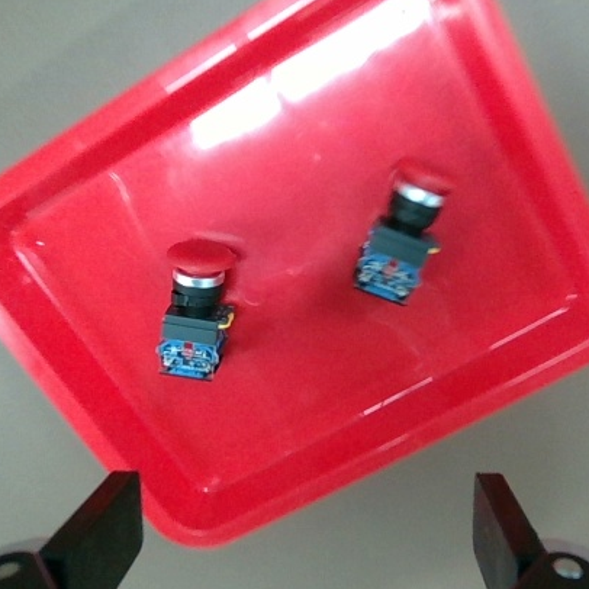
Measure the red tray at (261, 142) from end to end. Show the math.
Actual span ≈ 32.8 cm
Opposite edges: (63, 412), (544, 106)
Span in the image = √((544 − 63)² + (412 − 106)²) = 570 px
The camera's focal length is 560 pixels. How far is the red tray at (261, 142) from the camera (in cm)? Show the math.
Depth = focal length × actual span ÷ span in the image = 560 × 32.8 ÷ 570 = 32.2 cm
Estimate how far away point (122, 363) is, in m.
0.363
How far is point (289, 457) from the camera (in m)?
0.378
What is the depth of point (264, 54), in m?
0.300
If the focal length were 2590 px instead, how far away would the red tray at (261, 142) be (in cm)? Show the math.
Depth = focal length × actual span ÷ span in the image = 2590 × 32.8 ÷ 570 = 149.0 cm
